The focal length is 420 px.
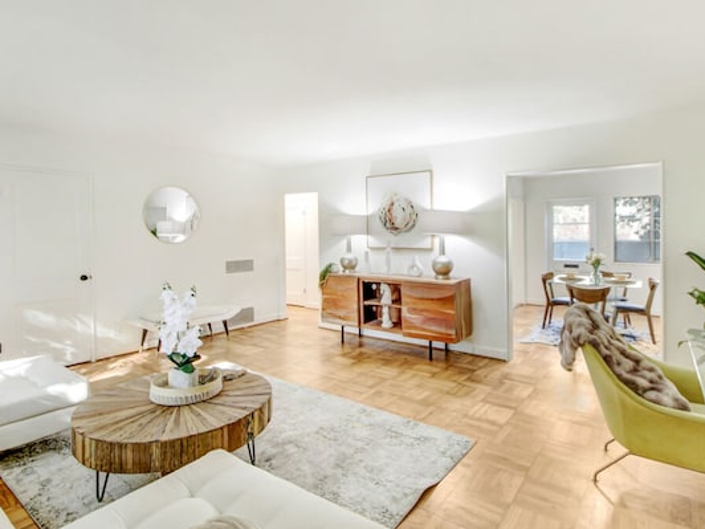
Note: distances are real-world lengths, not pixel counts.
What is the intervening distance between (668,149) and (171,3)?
391cm

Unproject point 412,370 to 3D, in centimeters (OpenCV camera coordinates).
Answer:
(60, 106, 421)

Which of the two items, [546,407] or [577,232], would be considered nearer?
[546,407]

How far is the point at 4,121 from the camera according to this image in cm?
380

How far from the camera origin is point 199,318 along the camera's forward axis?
4754 mm

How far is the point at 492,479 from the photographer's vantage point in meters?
2.34

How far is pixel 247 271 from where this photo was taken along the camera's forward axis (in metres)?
6.09

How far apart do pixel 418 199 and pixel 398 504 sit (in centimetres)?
350

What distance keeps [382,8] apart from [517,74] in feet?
4.03

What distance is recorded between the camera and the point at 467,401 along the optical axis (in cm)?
342

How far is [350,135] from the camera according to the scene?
438 cm

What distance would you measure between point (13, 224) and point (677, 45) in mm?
5348

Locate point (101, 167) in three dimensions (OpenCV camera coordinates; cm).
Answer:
(-272, -105, 455)

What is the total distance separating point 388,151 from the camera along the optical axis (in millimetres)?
5180

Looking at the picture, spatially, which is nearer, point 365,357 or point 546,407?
point 546,407

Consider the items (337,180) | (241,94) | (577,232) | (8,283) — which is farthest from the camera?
(577,232)

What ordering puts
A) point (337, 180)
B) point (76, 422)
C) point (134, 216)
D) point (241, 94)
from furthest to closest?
point (337, 180) > point (134, 216) > point (241, 94) > point (76, 422)

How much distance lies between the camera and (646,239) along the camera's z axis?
6.75 m

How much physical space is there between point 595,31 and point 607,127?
1.99 m

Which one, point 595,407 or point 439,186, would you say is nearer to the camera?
point 595,407

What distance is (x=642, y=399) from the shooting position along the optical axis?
2.09 meters

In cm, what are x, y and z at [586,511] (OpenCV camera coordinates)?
(113, 119, 205)

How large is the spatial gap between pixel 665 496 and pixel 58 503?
10.1ft
